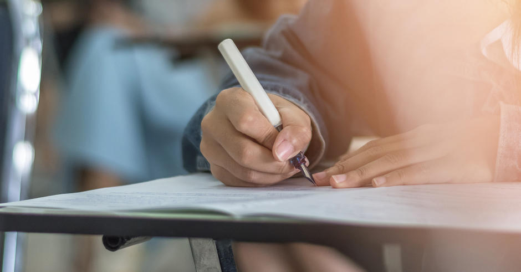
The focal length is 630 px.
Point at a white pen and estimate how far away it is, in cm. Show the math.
Location: (258, 95)
Edges: (223, 41), (316, 185)
Size in the image = √((316 - 223)² + (185 - 41)²) = 171 px
Real size ≈ 13.2 cm
Distance from the camera = focal length · real size / size in the image = 630 · 13.2 / 171 = 48.6 cm
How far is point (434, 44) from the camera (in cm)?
64.4
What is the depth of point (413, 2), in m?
0.678
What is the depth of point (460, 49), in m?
0.615
